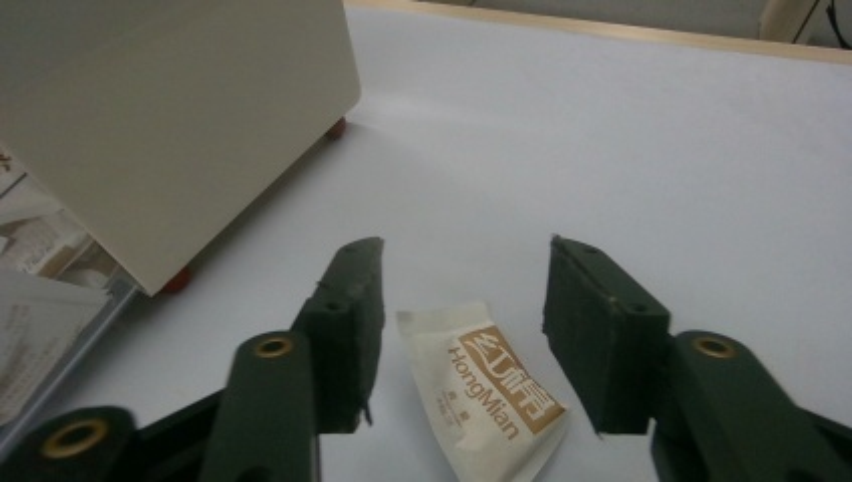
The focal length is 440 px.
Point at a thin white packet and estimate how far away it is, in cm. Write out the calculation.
Position in the image: (495, 416)
Endpoints: (429, 417), (521, 364)
Apparent size = √((521 − 429)² + (417 − 364)²) = 106 px
Actual size ≈ 3.6 cm
Depth = focal length × actual size / apparent size = 440 × 3.6 / 106 = 14.9 cm
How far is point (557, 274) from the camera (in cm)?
9.8
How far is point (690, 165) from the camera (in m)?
0.224
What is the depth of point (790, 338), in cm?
16.1
